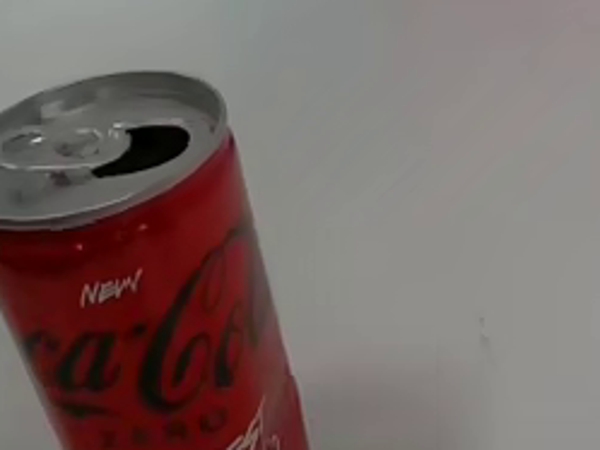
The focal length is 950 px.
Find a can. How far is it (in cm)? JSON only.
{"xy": [124, 251], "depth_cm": 15.6}
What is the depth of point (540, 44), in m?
0.391
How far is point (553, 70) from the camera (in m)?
0.371
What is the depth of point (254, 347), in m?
0.182
